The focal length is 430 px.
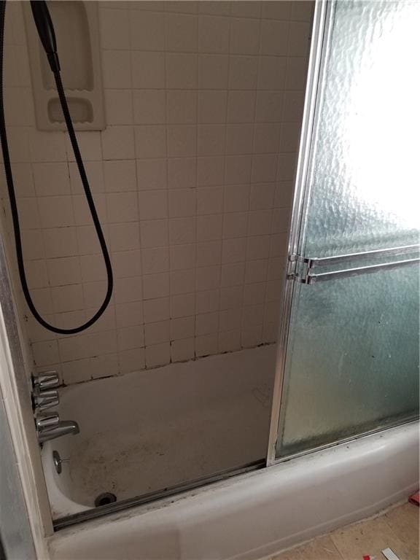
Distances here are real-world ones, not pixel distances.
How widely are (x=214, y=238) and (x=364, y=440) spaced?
908 millimetres

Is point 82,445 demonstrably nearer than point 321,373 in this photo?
No

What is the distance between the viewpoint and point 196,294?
1771 millimetres

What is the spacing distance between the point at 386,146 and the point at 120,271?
3.25 feet

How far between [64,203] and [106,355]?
630 millimetres

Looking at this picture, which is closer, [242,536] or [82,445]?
[242,536]

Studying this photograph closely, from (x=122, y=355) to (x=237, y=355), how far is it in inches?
20.7

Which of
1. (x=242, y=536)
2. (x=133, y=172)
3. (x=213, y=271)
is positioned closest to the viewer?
(x=242, y=536)

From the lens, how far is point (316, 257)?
109 centimetres

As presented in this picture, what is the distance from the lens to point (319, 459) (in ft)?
4.40

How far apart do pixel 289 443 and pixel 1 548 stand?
999 mm

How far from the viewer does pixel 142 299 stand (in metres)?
1.68

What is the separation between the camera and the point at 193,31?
4.59 ft

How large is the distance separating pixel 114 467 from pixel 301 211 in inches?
47.3

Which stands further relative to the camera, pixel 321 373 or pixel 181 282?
pixel 181 282

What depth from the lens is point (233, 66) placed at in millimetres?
1491

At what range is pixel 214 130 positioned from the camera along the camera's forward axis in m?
1.55

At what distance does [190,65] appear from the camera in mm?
1432

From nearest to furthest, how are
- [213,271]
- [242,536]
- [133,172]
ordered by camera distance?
[242,536] < [133,172] < [213,271]

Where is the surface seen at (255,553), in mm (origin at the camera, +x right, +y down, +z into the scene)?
(139, 838, 1305)

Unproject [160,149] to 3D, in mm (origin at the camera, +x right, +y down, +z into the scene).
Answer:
(-175, -456, 1495)

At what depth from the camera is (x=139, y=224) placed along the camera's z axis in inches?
61.4

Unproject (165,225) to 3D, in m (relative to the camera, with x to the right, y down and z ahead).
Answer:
(-0.17, -0.20, 1.60)
